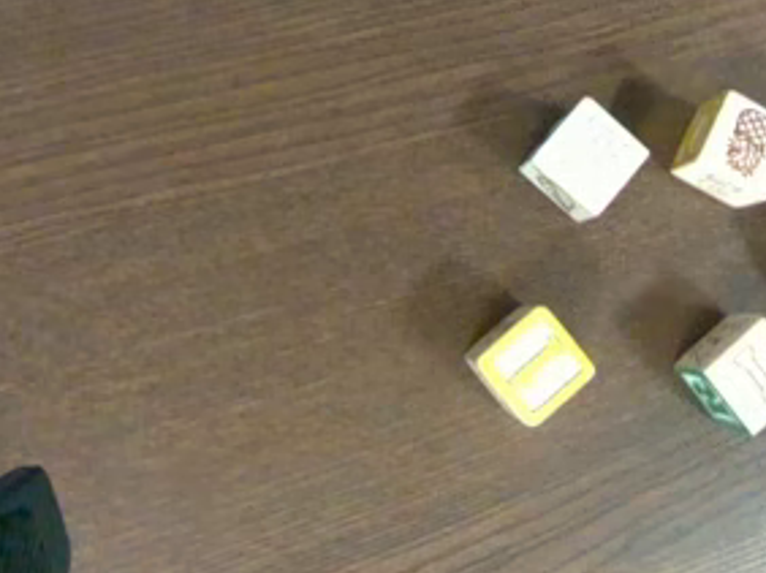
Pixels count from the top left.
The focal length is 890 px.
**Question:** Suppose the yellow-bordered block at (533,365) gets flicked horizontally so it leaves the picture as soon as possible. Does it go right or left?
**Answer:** Right.

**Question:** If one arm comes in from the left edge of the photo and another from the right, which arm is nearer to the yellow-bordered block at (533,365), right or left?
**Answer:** Right.

